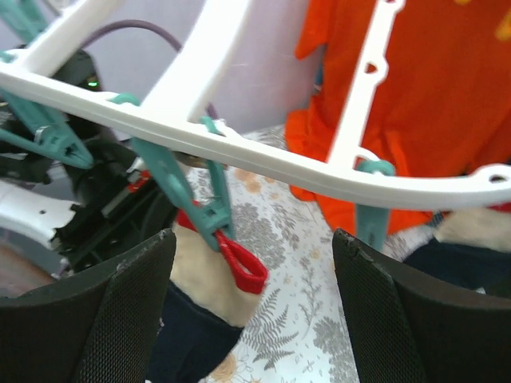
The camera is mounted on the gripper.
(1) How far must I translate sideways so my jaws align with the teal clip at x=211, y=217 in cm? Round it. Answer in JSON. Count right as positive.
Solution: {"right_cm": -2}
